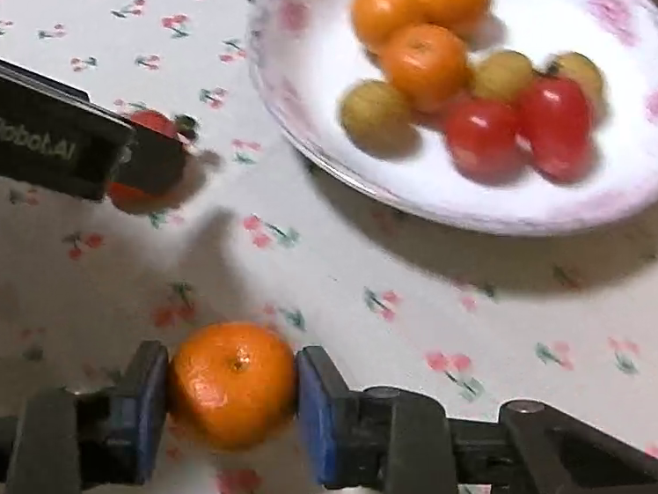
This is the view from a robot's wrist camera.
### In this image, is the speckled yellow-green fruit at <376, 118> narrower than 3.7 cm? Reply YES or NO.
YES

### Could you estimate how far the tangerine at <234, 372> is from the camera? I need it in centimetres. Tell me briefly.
13.5 cm from the camera.

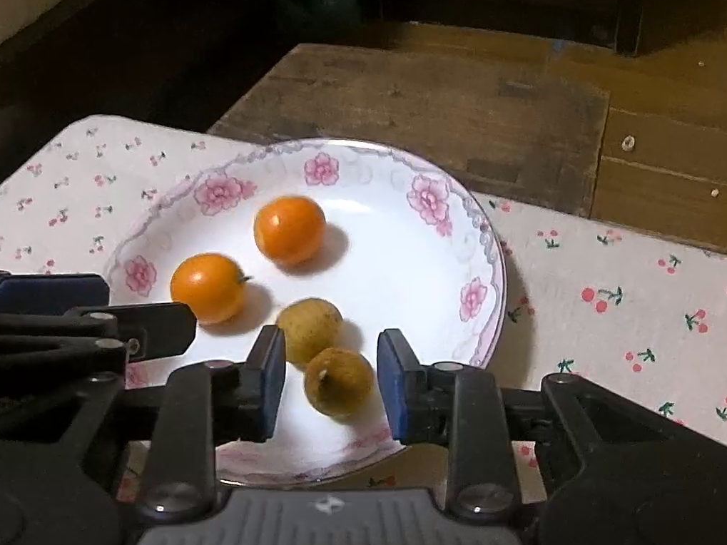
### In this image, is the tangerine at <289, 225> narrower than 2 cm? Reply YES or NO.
NO

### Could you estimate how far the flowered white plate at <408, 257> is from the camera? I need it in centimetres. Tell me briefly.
25.1 cm from the camera.

